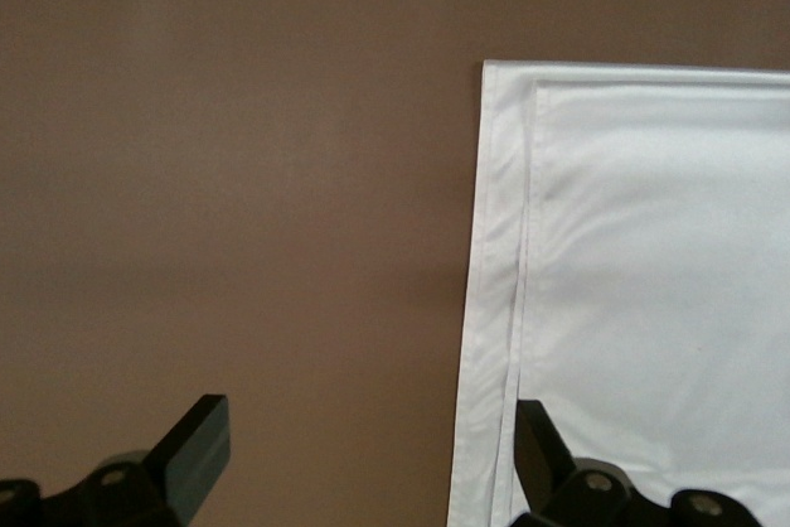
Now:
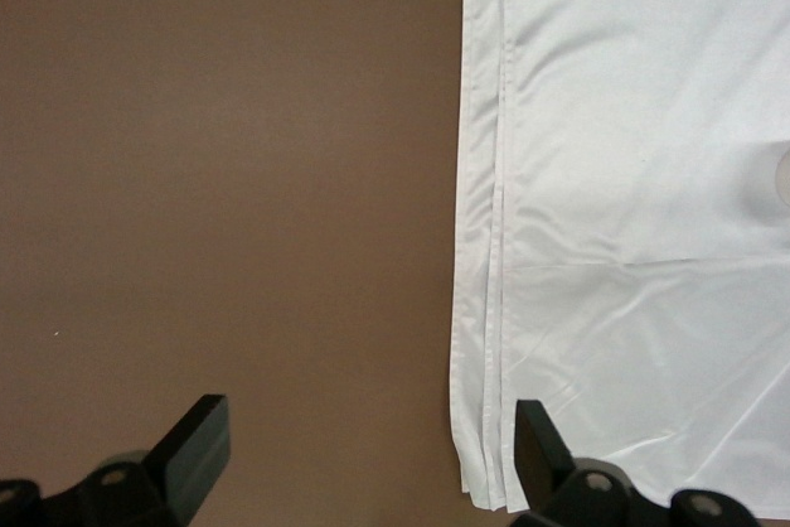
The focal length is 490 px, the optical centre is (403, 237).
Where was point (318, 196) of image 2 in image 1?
[283, 370]
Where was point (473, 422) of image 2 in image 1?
out of view
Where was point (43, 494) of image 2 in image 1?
on the gripper
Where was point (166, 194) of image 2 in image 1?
[90, 357]
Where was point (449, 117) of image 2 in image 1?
[455, 283]
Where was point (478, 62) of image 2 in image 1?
[495, 218]
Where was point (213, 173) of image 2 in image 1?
[150, 335]
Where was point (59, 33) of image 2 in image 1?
out of view
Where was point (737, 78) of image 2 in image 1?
out of view
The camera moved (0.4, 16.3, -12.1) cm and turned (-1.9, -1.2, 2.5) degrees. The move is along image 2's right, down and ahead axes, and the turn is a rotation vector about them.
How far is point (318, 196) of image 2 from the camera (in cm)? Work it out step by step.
In image 1: (283, 370)
Lens distortion: small
Without the rotation = (283, 370) rotated by (1.9, 1.2, -2.5) degrees = (300, 357)
Parallax in y = 357 - 196 = 161 px
Pixels from centre = 357 - 237 = 120 px
Depth = (focal length · move down - pixels from centre · move ahead) / parallax = (490 · 16.3 - 120 · (-12.1)) / 161 = (7987 - (-1452)) / 161 = 9439 / 161 = 58.6 cm
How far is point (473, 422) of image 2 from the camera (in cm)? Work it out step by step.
In image 1: out of view, so can't triangulate
Estimated depth ≈ 61.9 cm
